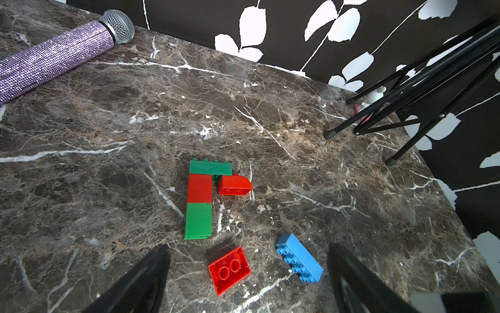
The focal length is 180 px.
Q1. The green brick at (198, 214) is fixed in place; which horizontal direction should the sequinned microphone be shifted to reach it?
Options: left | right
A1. right

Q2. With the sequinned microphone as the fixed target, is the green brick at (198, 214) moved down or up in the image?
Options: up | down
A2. up

